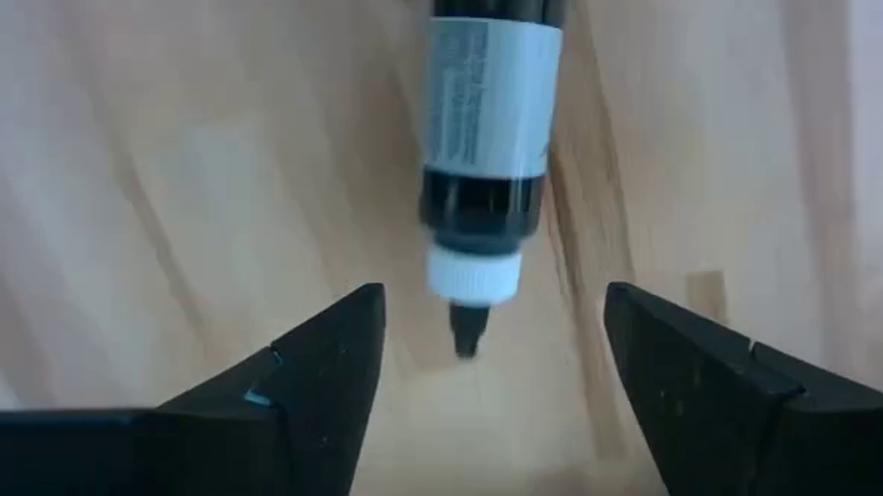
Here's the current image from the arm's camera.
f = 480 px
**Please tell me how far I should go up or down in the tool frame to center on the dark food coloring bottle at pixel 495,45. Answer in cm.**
up: 6

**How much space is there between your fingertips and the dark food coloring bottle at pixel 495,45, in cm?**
6

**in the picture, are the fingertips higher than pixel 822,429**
yes

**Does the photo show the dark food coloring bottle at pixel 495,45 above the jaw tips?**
yes

